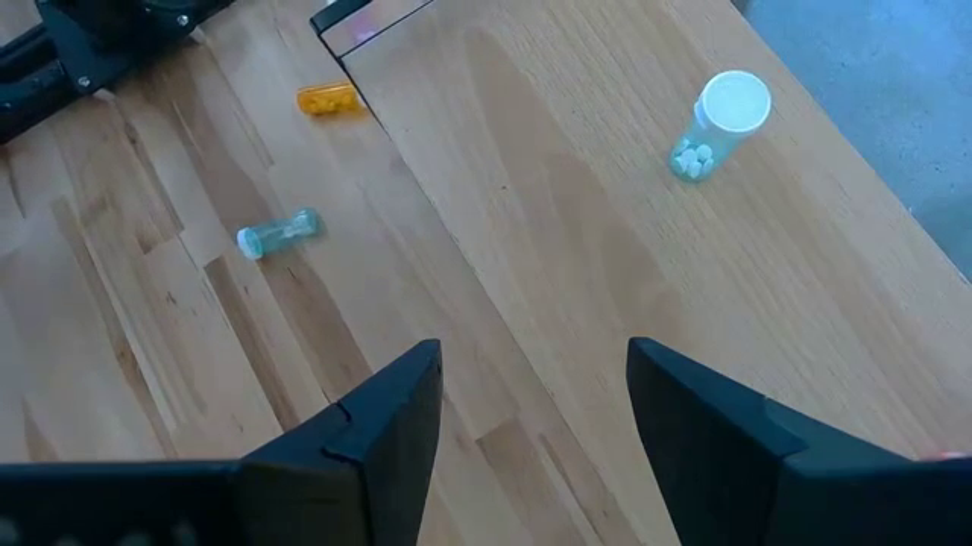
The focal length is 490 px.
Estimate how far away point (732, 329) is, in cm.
23.6
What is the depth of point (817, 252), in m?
0.24
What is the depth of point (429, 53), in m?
0.27
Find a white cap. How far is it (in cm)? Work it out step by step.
Position in the image: (734, 103)
Endpoints: (704, 87), (764, 120)
Size in the image = √((764 - 704)² + (120 - 87)²) = 68 px
Real size ≈ 2.6 cm
Depth = focal length × real size / size in the image = 490 × 2.6 / 68 = 18.7 cm
